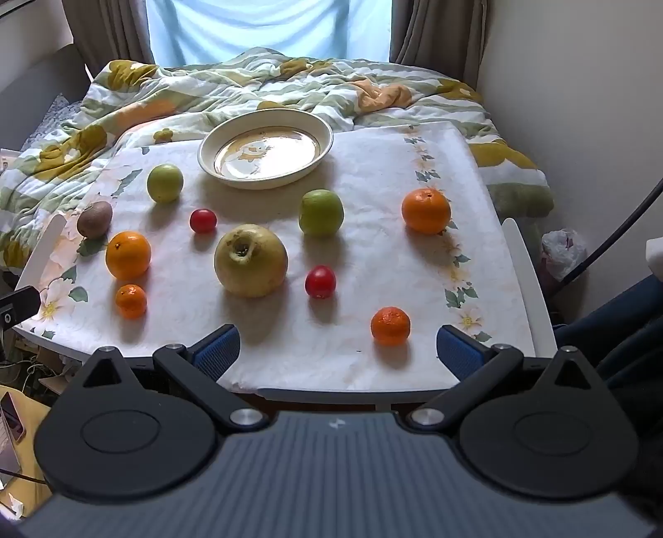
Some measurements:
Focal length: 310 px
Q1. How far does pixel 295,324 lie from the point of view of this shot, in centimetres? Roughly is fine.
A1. 28 cm

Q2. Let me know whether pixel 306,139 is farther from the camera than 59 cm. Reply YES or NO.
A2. NO

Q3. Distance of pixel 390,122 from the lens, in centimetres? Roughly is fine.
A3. 87 cm

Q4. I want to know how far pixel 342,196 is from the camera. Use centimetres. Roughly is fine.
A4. 39 cm

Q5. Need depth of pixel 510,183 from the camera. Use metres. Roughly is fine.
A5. 0.58 m

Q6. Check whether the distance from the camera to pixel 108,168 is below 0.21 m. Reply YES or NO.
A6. NO

